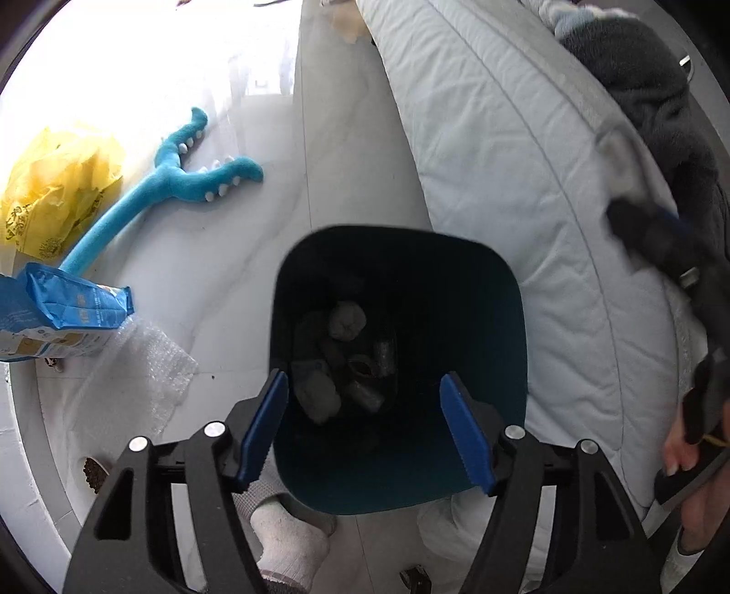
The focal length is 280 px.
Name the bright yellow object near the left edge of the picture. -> A crumpled plastic bag
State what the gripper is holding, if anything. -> Nothing; its jaws are open and empty
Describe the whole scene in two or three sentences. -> A two-jawed gripper is positioned over a dark, open container with a few crumpled pieces of litter at the bottom, standing on a pale, glossy floor. To the left are a yellow plastic bag, a blue packet, a piece of clear bubble wrap and a blue plush tentacle-like object, while white quilted bedding hangs down on the right. A person's foot in a light sock is visible at the bottom, and part of a hand shows at the right edge.
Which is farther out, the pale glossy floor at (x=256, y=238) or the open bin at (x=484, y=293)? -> Comparing the pale glossy floor at (x=256, y=238) with the open bin at (x=484, y=293), the object at greater depth is the pale glossy floor.
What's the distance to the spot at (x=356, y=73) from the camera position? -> From the lens, the spot at (x=356, y=73) is about 62cm away.
